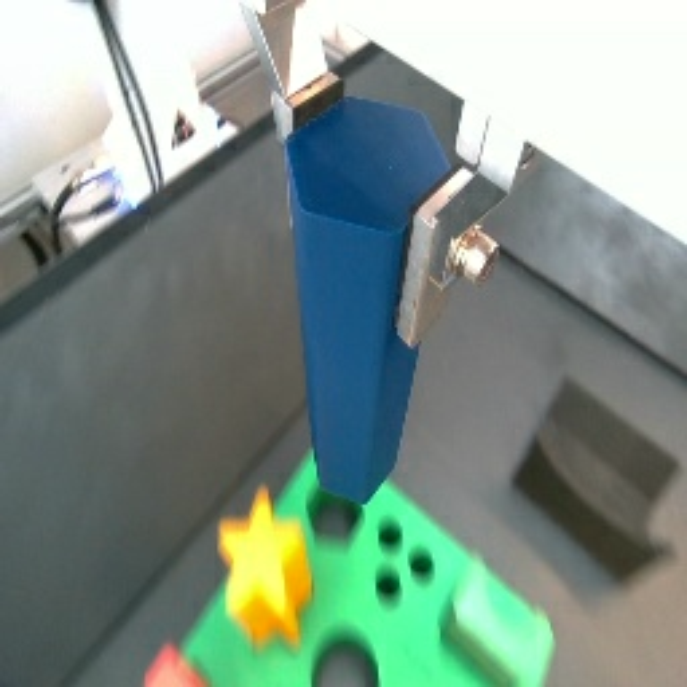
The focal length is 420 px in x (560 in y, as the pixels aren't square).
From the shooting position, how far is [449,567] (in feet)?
1.16

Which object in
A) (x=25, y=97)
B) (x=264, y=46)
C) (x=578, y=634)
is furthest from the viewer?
(x=25, y=97)

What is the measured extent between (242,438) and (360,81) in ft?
1.16

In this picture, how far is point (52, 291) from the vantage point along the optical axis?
0.35 metres

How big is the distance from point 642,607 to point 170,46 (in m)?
0.66

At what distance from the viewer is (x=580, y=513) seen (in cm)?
38.4

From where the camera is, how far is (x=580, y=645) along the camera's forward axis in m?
0.37

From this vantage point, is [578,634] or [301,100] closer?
[301,100]

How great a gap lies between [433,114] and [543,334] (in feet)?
0.88

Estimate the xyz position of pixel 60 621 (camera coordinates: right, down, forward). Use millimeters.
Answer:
(-234, 176, 354)

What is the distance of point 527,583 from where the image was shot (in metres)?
0.39

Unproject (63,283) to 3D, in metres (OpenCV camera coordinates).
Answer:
(-0.236, -0.041, 0.361)

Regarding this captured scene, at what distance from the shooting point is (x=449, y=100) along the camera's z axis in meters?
0.60

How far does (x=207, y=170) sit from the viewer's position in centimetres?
47.4

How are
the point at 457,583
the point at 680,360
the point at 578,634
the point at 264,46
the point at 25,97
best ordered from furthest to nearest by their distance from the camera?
the point at 25,97 > the point at 680,360 > the point at 578,634 > the point at 457,583 > the point at 264,46

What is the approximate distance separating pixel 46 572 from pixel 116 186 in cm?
40.5

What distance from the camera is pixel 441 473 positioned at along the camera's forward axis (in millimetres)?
447

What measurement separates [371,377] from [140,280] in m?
0.30

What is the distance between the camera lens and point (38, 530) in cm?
34.4

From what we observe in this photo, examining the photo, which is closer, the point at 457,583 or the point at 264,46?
the point at 264,46

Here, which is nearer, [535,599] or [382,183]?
[382,183]

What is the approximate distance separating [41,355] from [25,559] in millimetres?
125

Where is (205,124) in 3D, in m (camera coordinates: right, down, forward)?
(-0.176, -0.225, 0.566)
